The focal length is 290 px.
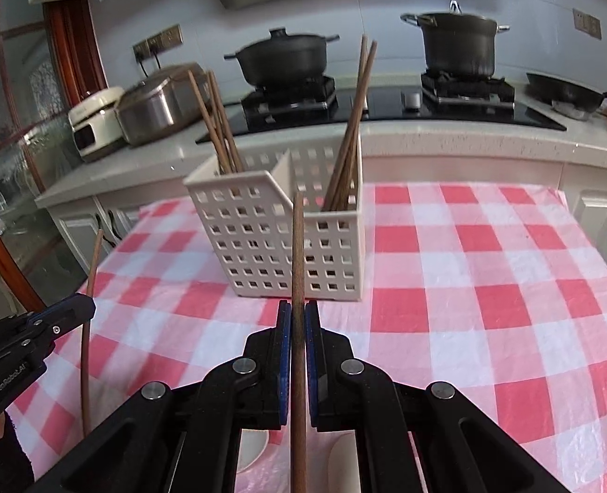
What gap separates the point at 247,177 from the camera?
21.5cm

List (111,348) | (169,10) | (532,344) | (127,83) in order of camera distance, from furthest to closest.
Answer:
(127,83) → (169,10) → (111,348) → (532,344)

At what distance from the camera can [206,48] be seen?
0.867 metres

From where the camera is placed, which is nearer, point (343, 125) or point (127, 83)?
point (343, 125)

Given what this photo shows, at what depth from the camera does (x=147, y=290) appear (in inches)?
14.05

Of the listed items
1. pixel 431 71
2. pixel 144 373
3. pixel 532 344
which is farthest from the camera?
pixel 431 71

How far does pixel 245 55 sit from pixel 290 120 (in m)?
0.232

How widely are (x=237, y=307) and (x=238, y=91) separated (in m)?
0.950

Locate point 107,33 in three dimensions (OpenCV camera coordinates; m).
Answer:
(-0.903, -0.982, 0.817)

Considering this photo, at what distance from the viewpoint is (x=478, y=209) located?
0.374m

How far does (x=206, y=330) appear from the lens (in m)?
0.288

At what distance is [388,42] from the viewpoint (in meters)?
0.764

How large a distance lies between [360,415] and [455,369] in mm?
190

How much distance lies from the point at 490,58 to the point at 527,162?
306 mm

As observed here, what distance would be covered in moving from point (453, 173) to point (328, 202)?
0.998 ft

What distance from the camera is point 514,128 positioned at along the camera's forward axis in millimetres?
386

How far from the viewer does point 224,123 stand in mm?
280

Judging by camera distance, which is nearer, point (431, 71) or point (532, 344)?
point (532, 344)

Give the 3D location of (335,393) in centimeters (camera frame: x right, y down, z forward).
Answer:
(0.9, 4.2, 7.5)

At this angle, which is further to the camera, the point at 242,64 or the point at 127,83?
the point at 127,83

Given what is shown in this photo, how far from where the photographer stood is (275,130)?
0.518 m

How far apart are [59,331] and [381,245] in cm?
34.3

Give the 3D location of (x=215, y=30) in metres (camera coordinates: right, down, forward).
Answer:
(-0.325, -0.802, 0.817)
